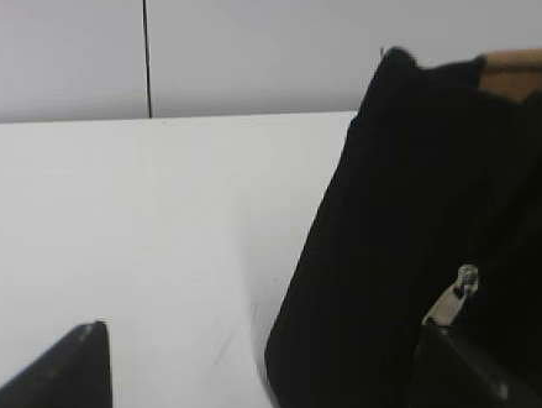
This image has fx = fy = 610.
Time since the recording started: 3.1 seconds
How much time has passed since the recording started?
3.1 seconds
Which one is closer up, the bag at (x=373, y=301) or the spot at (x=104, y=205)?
the bag at (x=373, y=301)
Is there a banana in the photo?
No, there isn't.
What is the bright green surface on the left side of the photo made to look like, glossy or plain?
The surface on the left is white rather than green, and it looks mostly plain.
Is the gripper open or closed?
The gripper is open, with its two fingers spread wide apart.
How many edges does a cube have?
A cube has twelve edges.
